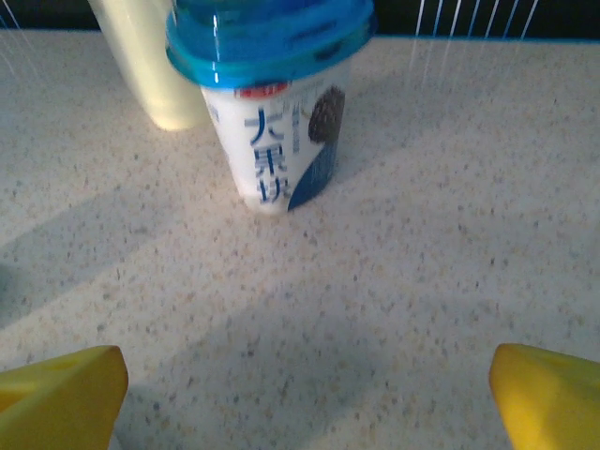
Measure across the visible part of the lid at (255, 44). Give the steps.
Actual size ≈ 8.3 cm
Edges: (168, 44), (365, 44)
Apparent size = 365 - 168 = 197 px
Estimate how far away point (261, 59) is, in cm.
13.6
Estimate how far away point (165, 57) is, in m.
0.24
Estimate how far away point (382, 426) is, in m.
0.14
